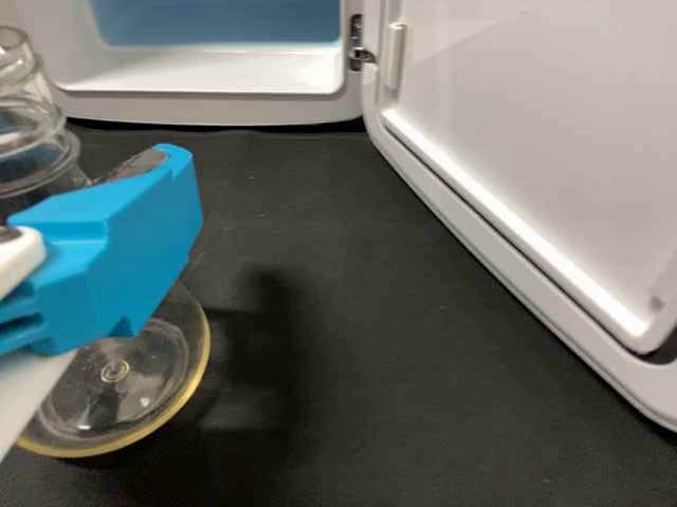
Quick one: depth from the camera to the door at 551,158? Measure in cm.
Maybe 18.4 centimeters.
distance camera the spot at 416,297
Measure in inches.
It's about 9.2 inches away.
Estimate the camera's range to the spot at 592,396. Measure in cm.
Around 19.3 centimeters.
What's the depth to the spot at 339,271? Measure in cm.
24.7 centimeters from the camera.
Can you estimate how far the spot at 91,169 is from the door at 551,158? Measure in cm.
My estimate is 28.8 centimeters.
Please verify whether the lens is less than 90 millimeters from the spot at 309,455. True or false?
False.
